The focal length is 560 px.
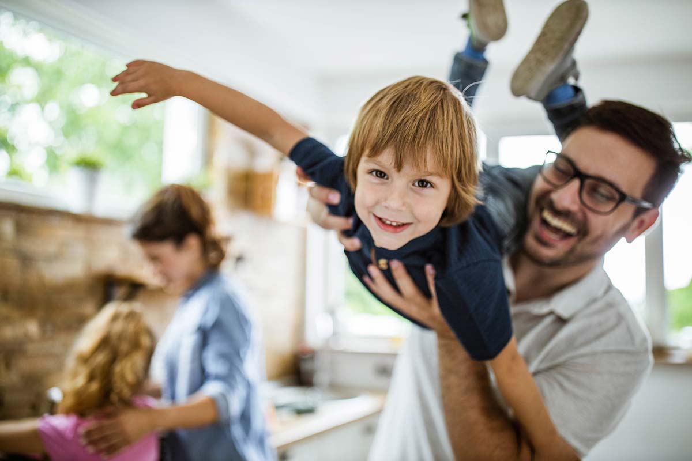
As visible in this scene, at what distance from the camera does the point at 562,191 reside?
88 centimetres

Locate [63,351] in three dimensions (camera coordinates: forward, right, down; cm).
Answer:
(179, -90, 39)

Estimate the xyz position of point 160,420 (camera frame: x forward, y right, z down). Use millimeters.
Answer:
(1350, -447, 460)

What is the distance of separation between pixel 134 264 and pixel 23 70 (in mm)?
767

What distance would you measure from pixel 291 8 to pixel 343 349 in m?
1.95

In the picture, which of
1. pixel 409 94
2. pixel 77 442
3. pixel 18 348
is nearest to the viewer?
pixel 409 94

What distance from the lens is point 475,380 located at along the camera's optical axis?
2.89 feet

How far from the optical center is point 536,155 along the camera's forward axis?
3.40ft

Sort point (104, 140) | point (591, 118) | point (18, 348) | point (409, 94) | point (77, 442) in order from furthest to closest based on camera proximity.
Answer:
1. point (104, 140)
2. point (18, 348)
3. point (77, 442)
4. point (591, 118)
5. point (409, 94)

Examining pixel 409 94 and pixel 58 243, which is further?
pixel 58 243

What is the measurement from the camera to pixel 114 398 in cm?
142

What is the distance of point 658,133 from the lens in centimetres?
79

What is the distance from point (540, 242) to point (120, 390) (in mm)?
1099

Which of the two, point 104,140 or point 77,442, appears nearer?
point 77,442

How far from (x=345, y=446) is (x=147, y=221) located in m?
1.59

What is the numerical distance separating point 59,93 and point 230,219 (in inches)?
44.2

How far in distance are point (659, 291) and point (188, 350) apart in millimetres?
1136

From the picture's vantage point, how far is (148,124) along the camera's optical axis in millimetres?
2285

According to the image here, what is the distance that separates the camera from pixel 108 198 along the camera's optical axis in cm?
206

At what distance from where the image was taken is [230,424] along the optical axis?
1.55 meters

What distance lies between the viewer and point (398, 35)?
274cm

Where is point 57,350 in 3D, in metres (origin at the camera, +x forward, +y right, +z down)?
(1.77, -0.91, 0.38)
